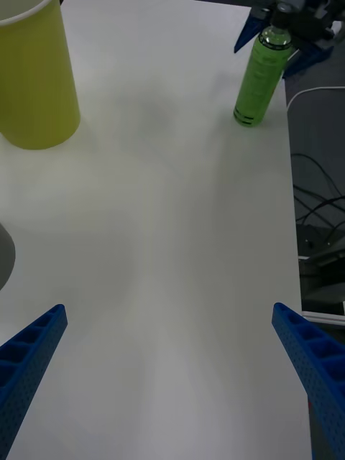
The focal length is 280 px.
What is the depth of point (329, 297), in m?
0.705
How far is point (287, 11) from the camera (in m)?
0.403
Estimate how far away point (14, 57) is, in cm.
36.1
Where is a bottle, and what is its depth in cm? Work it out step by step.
Position in the image: (269, 56)
Endpoints: (249, 59), (283, 70)
Apparent size = √((283 - 249)² + (70 - 59)²) = 36 px
True size ≈ 5.7 cm
Distance = focal length × true size / apparent size = 280 × 5.7 / 36 = 44.3 cm
